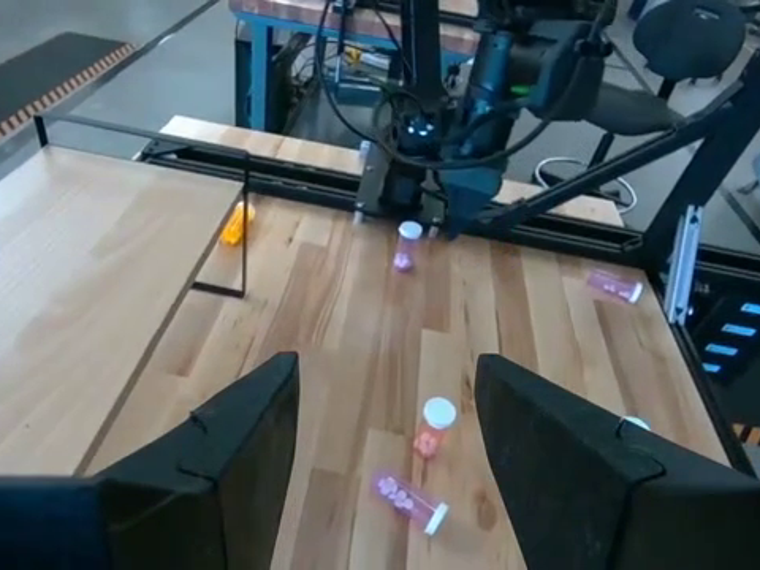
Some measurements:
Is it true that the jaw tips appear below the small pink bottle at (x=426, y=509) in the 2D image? No.
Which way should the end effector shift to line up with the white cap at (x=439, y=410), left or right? Right.
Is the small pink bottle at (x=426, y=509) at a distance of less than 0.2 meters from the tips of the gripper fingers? No.
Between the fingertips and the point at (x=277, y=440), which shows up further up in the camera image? The fingertips.
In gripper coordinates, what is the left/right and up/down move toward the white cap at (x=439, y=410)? Right: 64 millimeters, then down: 189 millimeters.
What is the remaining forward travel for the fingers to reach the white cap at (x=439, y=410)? About 276 millimeters.
